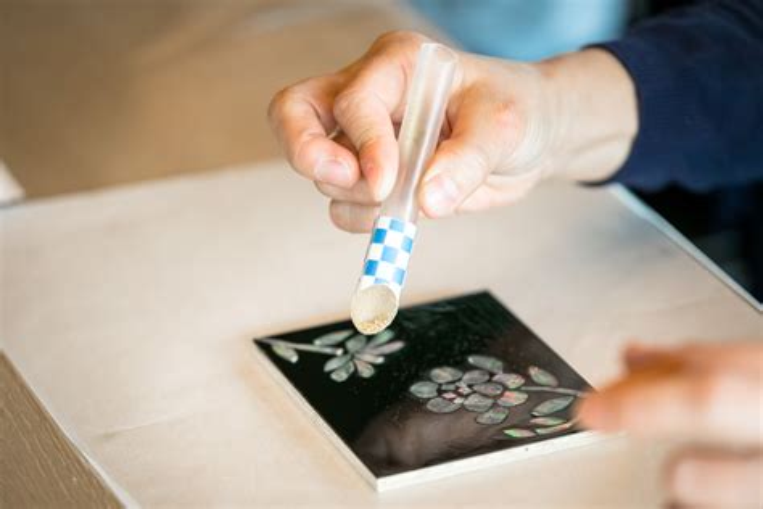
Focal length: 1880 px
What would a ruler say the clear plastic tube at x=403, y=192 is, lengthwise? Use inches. 4.7
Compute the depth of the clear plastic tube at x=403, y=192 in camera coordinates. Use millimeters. 770
